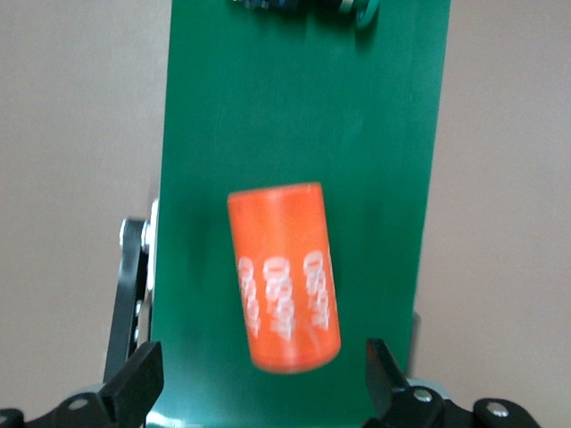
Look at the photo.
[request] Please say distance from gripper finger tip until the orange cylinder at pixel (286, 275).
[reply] Roughly 0.037 metres.
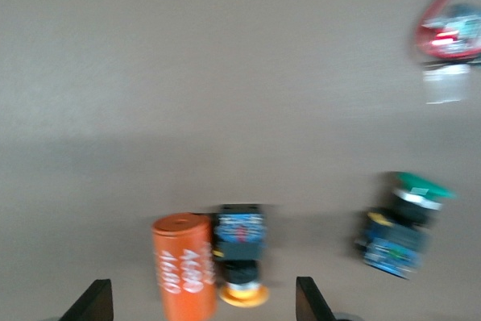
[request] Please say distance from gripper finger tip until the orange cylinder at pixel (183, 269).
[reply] Roughly 0.084 metres.
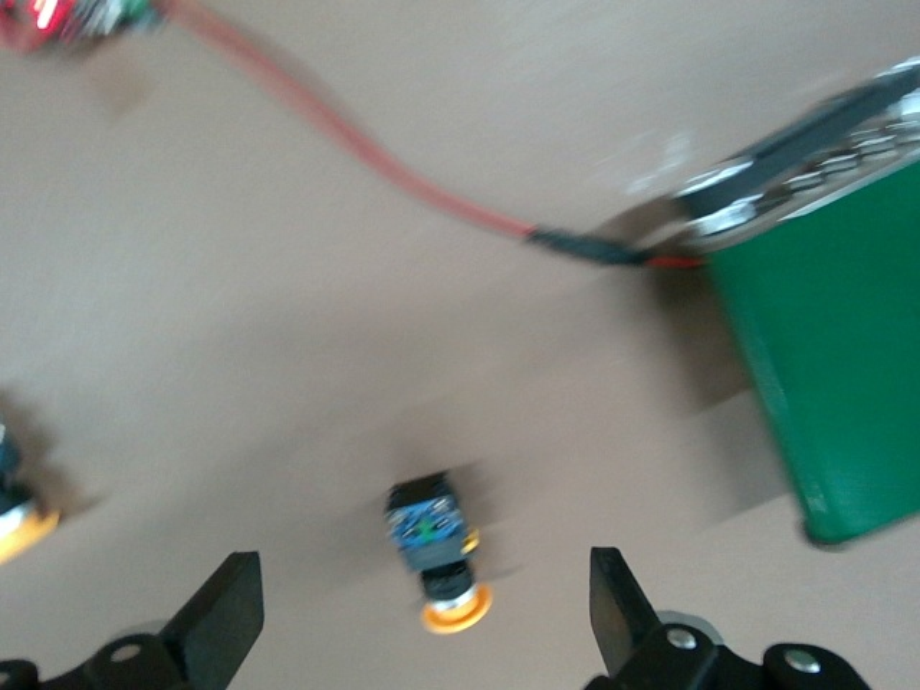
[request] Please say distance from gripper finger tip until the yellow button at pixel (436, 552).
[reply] Roughly 0.130 metres.
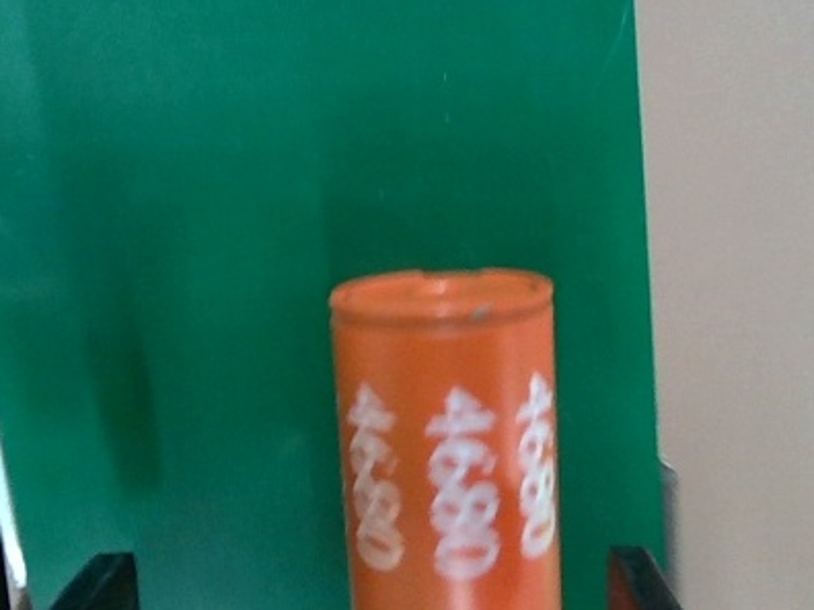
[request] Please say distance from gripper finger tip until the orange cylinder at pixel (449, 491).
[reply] Roughly 0.033 metres.
